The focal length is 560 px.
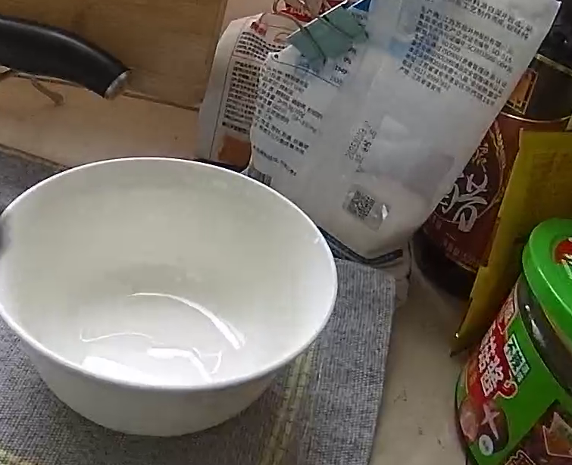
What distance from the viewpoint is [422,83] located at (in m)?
0.226

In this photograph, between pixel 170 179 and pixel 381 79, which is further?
pixel 381 79

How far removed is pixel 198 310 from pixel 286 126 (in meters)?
0.101

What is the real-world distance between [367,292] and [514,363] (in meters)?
0.075

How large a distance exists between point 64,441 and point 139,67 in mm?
187

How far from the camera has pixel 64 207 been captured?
0.632ft

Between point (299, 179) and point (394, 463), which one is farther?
point (299, 179)

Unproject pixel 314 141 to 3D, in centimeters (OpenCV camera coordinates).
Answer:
(1.4, -4.2, 25.7)

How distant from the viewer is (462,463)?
197 mm

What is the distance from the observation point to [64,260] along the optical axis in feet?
0.635

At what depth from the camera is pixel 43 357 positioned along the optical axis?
0.425 feet

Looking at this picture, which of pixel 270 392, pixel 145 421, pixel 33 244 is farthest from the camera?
pixel 270 392

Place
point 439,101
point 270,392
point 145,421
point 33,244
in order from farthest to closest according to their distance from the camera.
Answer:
point 439,101
point 270,392
point 33,244
point 145,421

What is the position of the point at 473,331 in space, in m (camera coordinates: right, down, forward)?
(0.084, 0.040, 0.236)

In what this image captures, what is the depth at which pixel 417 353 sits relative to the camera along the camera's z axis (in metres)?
0.238

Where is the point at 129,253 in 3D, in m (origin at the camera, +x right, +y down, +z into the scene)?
(-0.060, 0.008, 0.212)

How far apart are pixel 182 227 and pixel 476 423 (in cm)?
13.4

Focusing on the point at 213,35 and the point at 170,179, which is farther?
the point at 213,35

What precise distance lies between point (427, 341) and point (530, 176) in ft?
0.288

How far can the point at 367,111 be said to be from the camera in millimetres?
244

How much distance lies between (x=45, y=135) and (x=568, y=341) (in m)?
0.296

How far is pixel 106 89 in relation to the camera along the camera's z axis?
0.255 metres

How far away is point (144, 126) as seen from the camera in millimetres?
349
